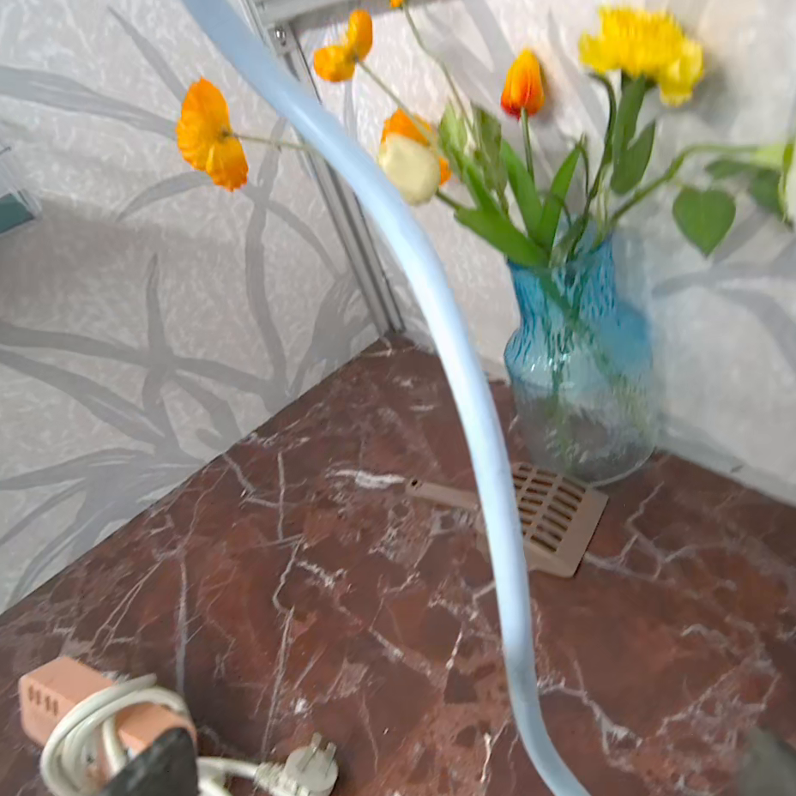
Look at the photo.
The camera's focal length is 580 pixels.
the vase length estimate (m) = 0.187
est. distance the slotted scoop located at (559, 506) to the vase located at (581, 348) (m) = 0.126
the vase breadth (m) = 0.117
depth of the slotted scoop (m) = 0.492
